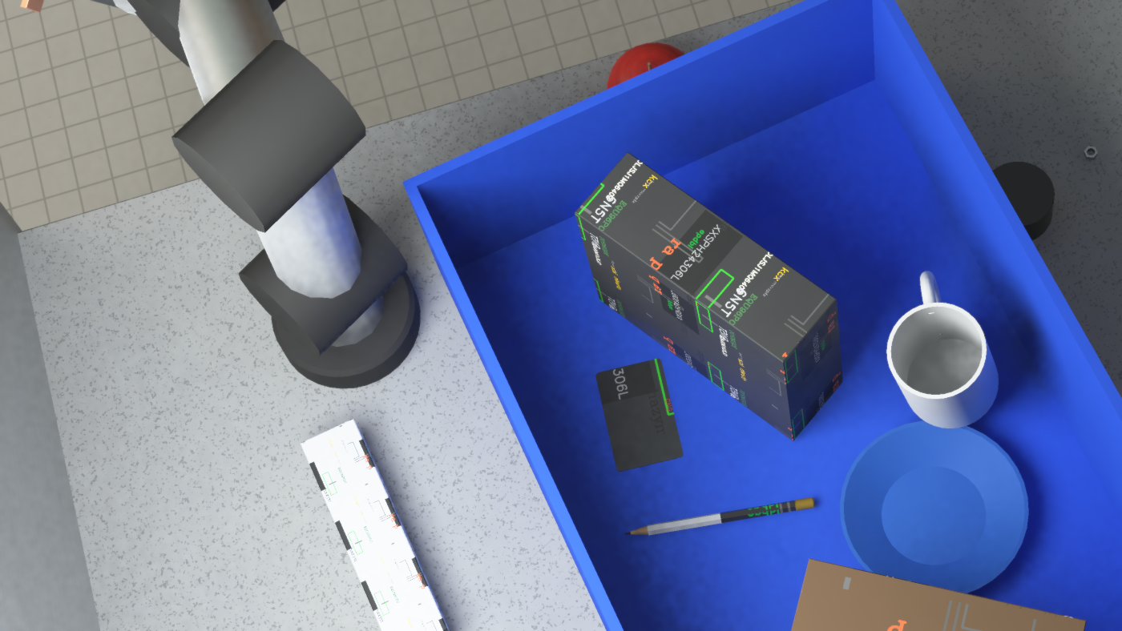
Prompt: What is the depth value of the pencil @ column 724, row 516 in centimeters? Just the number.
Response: 211

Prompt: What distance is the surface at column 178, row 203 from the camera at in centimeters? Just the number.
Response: 228

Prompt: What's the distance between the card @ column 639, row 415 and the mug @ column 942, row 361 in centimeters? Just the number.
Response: 24

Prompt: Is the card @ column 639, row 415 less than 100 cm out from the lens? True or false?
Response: False

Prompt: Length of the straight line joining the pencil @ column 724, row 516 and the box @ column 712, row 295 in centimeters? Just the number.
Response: 20

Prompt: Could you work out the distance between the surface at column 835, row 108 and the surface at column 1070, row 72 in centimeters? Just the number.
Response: 19

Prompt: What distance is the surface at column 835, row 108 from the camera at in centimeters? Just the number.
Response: 224

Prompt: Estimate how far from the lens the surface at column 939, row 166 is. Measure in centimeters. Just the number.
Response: 215

